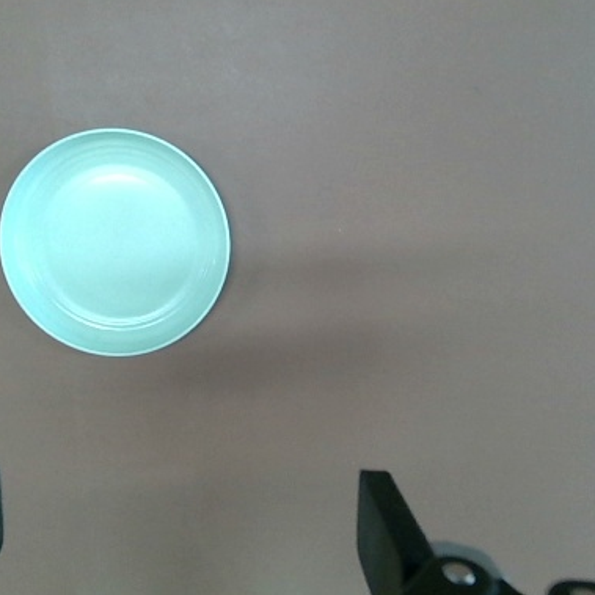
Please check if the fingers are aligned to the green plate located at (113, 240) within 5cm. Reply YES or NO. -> NO.
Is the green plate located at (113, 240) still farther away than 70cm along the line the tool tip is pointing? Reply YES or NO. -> NO.
